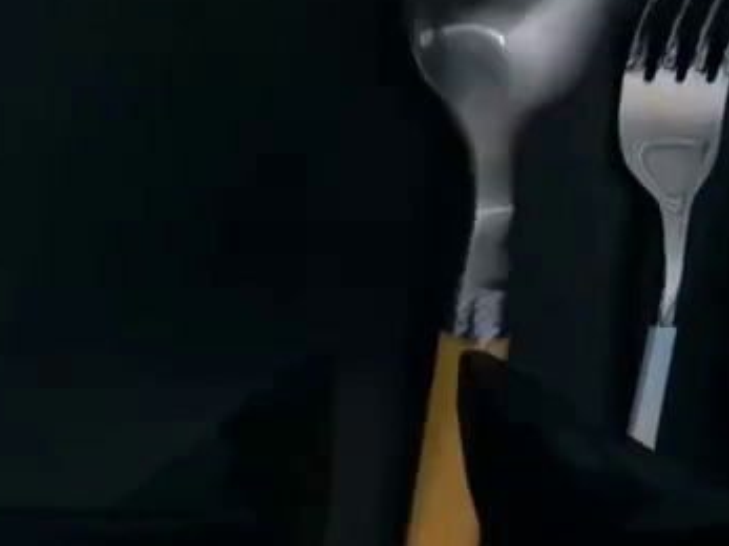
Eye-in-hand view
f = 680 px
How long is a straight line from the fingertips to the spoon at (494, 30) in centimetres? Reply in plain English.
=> About 5.8 cm straight-line.
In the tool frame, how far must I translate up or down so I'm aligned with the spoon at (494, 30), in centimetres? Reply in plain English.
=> Move the gripper 5.4 cm up.
